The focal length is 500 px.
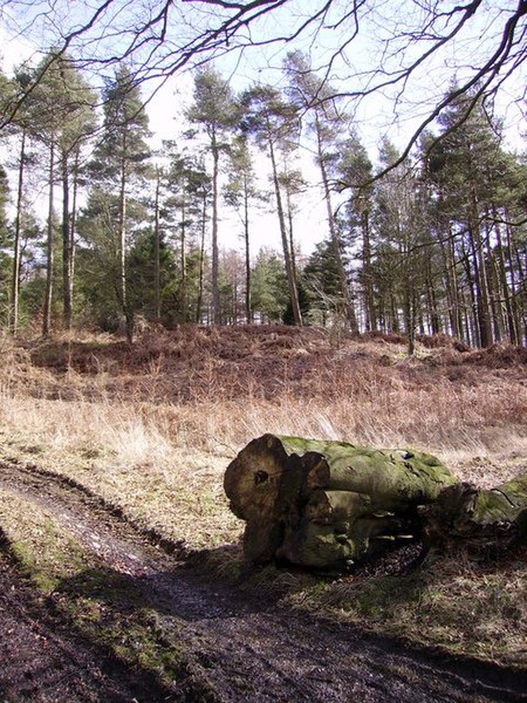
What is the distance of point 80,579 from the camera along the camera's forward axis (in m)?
3.04

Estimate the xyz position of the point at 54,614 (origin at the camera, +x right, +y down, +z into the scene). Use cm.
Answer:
(-110, 138, 261)

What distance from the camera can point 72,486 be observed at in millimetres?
5215

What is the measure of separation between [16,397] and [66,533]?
8.30m

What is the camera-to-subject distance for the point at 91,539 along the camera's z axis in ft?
12.3

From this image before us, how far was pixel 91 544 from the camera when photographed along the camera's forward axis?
366 cm

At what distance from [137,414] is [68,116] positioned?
21.9 ft

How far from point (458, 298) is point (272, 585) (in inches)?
198

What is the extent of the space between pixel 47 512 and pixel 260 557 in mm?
2090

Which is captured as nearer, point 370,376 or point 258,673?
point 258,673

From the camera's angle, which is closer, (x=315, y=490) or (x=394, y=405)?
(x=315, y=490)

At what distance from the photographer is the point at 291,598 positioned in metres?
2.84

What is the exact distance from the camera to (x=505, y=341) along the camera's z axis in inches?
806

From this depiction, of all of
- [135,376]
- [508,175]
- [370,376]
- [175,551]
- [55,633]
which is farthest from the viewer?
[135,376]

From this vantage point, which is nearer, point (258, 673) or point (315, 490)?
point (258, 673)

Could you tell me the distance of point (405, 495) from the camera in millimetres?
3186

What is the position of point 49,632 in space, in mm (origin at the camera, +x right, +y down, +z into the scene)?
(-1051, 1379, 2436)

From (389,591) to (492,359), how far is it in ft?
53.5

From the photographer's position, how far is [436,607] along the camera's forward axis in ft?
8.08

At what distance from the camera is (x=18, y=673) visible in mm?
2100

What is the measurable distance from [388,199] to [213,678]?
1254 cm

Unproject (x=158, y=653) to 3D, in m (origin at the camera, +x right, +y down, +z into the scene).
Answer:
(-0.48, 1.38, 2.27)

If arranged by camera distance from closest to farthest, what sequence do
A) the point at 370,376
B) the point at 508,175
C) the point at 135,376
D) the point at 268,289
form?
the point at 508,175
the point at 370,376
the point at 135,376
the point at 268,289
